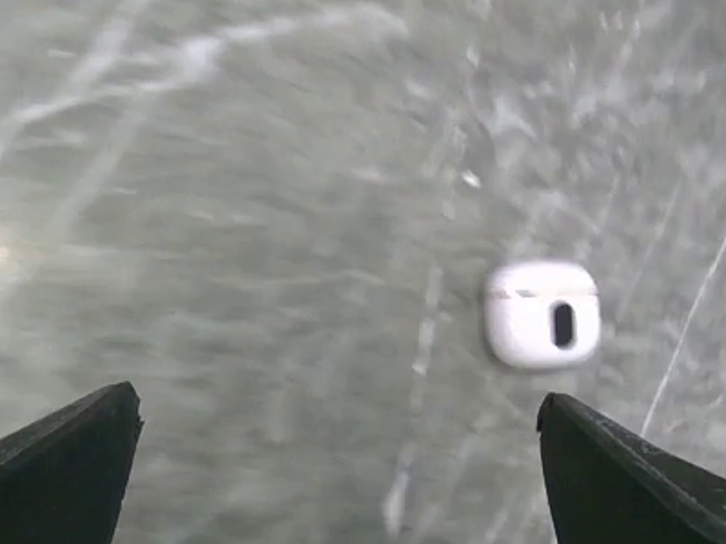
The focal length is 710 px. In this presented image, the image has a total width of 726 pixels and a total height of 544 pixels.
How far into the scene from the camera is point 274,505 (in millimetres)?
249

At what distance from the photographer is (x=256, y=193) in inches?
10.42

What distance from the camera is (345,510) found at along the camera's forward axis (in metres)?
0.260

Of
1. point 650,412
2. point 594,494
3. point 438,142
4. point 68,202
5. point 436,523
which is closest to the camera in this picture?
point 594,494

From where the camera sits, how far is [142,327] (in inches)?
9.41

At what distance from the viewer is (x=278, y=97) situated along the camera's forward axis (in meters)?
0.275

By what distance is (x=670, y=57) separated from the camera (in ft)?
1.232

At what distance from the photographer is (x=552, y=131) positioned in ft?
1.089

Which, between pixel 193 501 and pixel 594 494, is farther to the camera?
pixel 193 501

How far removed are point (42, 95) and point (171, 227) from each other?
59 millimetres

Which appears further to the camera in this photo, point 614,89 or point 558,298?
point 614,89

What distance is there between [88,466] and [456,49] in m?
0.250

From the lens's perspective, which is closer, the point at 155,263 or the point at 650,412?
the point at 155,263

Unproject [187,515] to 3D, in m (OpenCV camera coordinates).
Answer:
(-0.059, 0.083, 0.235)

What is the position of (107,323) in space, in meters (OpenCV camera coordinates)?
(-0.084, 0.017, 0.235)

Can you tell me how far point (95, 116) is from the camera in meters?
0.244

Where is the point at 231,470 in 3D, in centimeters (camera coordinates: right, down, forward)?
(-4.6, 7.0, 24.4)

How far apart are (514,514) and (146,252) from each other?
7.14 inches

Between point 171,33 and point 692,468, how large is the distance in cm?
22.8

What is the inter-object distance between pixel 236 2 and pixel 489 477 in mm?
212

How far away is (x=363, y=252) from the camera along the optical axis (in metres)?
0.280

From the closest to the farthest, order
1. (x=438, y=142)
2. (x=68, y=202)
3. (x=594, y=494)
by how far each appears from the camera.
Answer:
(x=594, y=494) < (x=68, y=202) < (x=438, y=142)

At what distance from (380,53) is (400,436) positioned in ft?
0.509
